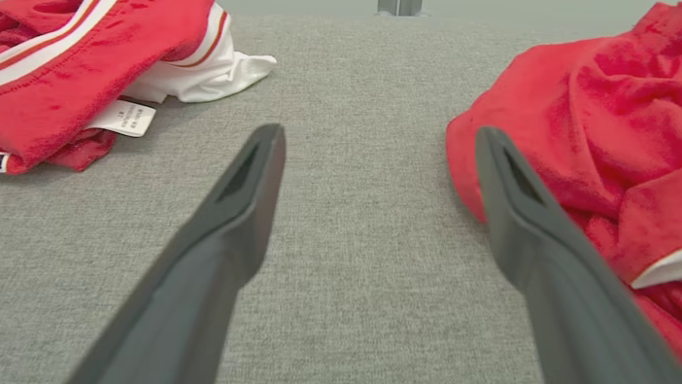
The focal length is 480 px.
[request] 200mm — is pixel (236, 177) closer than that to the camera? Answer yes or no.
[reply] yes
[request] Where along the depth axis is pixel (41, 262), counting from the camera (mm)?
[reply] 225
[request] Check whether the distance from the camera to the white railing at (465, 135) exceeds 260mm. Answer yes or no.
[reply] white railing not found
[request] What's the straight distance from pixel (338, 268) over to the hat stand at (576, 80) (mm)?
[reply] not in this picture
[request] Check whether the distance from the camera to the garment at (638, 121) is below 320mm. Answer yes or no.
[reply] yes
